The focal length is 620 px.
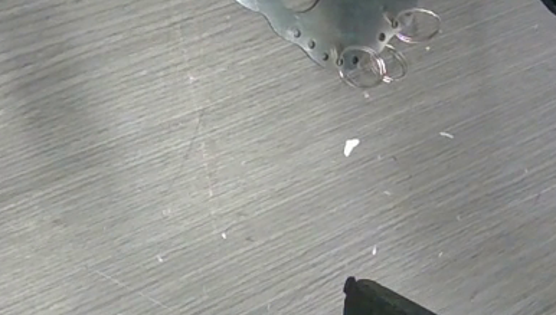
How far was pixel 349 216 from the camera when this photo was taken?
0.343 meters

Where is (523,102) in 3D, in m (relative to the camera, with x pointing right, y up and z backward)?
(0.140, 0.031, -0.396)

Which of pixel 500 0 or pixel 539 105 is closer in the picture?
pixel 500 0

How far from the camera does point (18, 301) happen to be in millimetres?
256

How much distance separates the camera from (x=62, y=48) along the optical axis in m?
0.252

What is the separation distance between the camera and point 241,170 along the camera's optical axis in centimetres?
30.5

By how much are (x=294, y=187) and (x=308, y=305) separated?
68 mm

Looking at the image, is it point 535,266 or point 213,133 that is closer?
point 213,133

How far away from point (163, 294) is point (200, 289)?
0.065ft

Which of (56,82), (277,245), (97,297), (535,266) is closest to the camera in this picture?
(56,82)

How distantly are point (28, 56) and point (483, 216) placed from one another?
279mm

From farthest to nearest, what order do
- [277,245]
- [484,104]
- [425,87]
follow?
[484,104] → [425,87] → [277,245]

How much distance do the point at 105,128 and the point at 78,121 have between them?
1.3 cm

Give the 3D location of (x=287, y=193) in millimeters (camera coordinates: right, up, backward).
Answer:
(4, -19, -321)

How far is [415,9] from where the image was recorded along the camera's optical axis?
34.4 cm

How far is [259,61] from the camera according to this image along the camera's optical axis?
0.301 metres

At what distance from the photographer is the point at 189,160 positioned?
28.9 cm

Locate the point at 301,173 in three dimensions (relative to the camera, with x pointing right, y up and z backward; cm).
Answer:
(1.1, -0.8, -32.3)

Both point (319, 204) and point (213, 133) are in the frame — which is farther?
point (319, 204)

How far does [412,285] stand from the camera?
0.376 metres

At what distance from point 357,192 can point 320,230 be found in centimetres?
2.9

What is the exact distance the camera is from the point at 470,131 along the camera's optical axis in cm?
37.7

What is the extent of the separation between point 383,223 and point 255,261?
8.1cm
